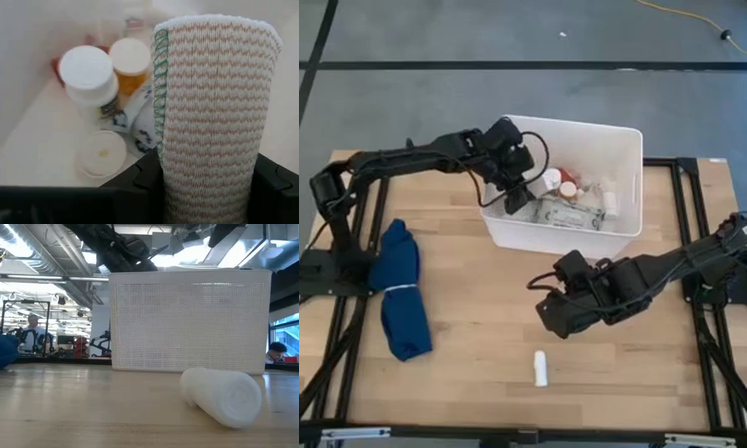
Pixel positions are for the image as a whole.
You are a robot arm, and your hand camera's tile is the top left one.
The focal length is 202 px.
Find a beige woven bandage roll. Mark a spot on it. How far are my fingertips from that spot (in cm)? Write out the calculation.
Where the fingertips would meet: pixel (193, 149), depth ≈ 11.0 cm
Beige woven bandage roll: pixel (213, 106), depth ≈ 6.3 cm
Ahead = object depth - fingertip depth = 6.3 - 11.0 = -4.7 cm
Right of the fingertips ≈ 0.2 cm
Down from the fingertips ≈ -2.1 cm
Straight-line distance = sqrt(ahead^2 + right^2 + down^2) = sqrt((-4.7)^2 + 0.2^2 + (-2.1)^2) = 5.2 cm
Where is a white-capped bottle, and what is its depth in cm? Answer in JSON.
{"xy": [88, 73], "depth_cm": 15.8}
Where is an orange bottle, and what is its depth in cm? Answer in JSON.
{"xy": [131, 59], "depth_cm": 19.8}
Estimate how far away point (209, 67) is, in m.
0.061
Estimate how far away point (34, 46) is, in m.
0.227
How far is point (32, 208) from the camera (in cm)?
3.6
